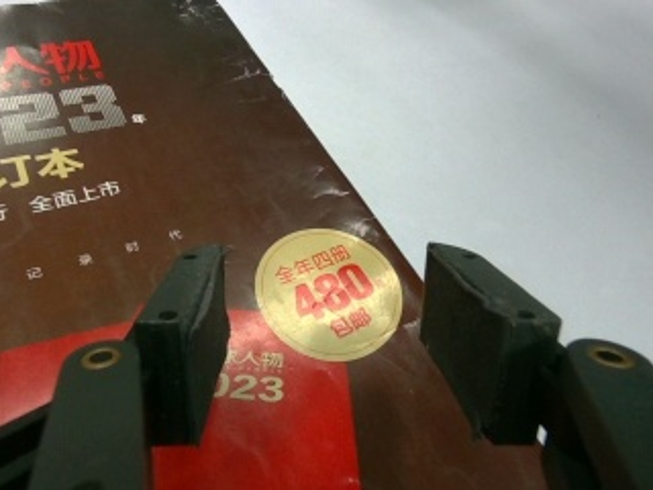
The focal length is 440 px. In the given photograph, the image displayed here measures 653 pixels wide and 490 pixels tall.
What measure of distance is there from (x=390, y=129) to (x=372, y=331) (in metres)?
0.10

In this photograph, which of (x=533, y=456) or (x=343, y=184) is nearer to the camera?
(x=533, y=456)

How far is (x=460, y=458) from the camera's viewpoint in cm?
11.4

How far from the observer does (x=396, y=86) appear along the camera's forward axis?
21.3 cm

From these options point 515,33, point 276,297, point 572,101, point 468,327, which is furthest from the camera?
point 515,33

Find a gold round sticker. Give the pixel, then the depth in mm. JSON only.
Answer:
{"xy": [329, 295], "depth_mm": 130}

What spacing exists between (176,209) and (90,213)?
2.5cm

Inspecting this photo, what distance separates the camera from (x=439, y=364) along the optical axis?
0.304 ft

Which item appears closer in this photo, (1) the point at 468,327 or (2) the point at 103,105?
(1) the point at 468,327

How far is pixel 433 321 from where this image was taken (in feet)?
0.31

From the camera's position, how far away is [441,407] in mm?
120

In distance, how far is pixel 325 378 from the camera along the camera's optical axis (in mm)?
117

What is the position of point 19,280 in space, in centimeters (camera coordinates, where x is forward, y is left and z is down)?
(10.8, 8.0, 0.9)

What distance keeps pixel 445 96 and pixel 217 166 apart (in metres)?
0.13

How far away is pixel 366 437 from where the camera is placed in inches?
4.37

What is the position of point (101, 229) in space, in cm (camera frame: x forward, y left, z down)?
(12.3, 6.5, -0.4)

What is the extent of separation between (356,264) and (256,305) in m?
0.03

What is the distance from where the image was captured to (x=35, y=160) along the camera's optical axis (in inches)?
5.12
